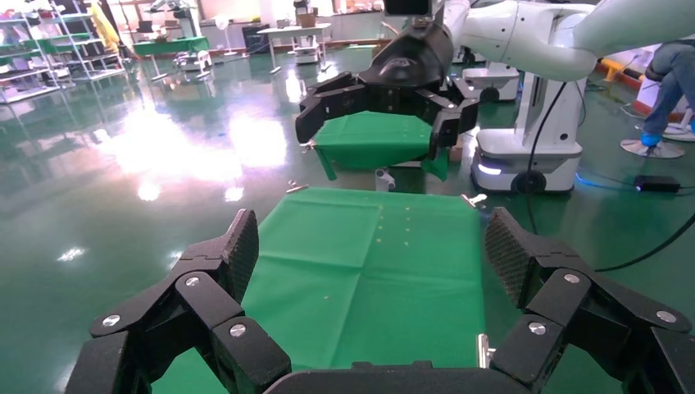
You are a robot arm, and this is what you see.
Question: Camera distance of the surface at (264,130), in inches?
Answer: 133.4 inches

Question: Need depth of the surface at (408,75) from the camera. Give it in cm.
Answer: 30.6 centimeters

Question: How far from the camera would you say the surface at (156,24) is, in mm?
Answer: 5773 millimeters

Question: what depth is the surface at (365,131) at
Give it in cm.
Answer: 153.0 centimeters

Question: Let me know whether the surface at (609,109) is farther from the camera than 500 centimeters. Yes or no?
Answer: no

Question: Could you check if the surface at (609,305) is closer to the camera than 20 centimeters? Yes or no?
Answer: yes

